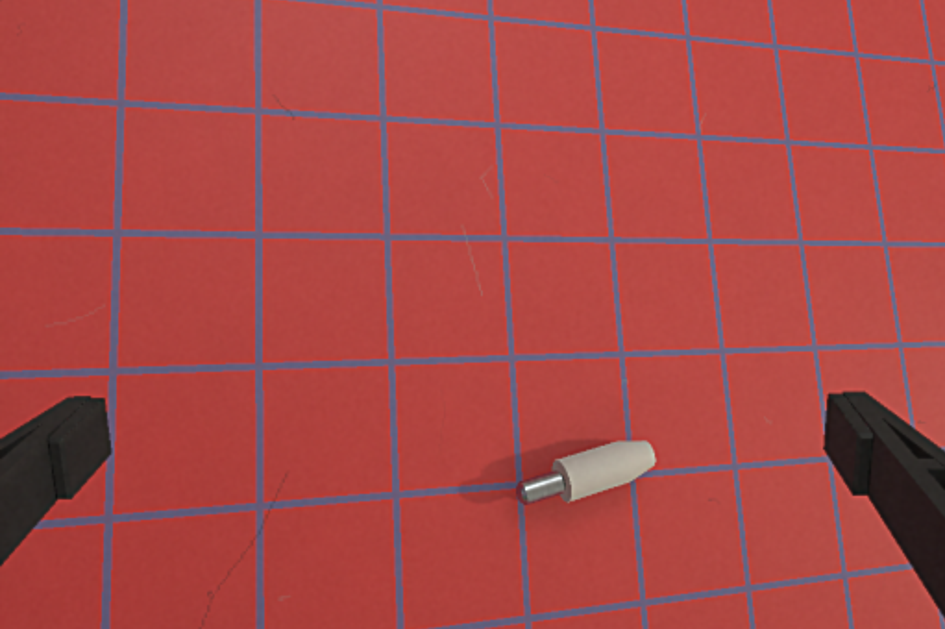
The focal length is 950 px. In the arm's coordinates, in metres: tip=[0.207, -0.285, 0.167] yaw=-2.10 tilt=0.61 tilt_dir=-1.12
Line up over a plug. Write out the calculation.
Plug: pixel (589, 472)
Going straight down, the gripper lands at: (366, 435)
Offset right in the picture ≈ 0.050 m
Offset up in the picture ≈ -0.009 m
Picture right, in the arm's axes = (cos(yaw), sin(yaw)) = (cos(-2.10), sin(-2.10)) = (-0.505, -0.863)
Picture up, in the arm's axes = (-sin(yaw), cos(yaw)) = (0.863, -0.505)
Move = offset right · picture right + offset up · picture up = 0.050 · (-0.505, -0.863) + (-0.009) · (0.863, -0.505) = (-0.033, -0.039) m
Goal = tip + move = (0.207, -0.285) + (-0.033, -0.039) = (0.174, -0.324) m
Length of the move = √((-0.033)² + (-0.039)²) = 0.051 m
Already lined up (within 0.02 m)? 0.051 ≥ 0.02, so no
